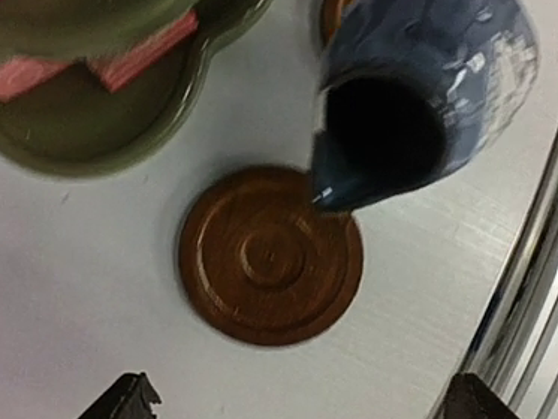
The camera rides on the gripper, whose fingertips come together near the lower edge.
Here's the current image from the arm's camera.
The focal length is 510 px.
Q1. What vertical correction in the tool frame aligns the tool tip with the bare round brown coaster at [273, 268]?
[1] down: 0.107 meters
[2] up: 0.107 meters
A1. 1

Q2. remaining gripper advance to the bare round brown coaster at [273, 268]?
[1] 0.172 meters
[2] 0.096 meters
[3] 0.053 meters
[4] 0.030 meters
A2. 1

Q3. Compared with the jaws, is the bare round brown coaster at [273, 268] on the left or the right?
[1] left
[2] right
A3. 1

